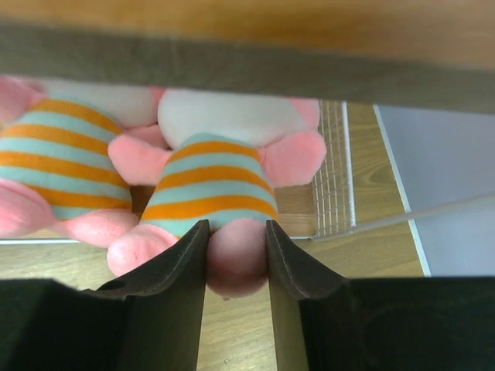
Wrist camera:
Would a 10 cm advance of the TCP along its approach vector fall short of the pale pink stuffed toy located at (241, 146)?
no
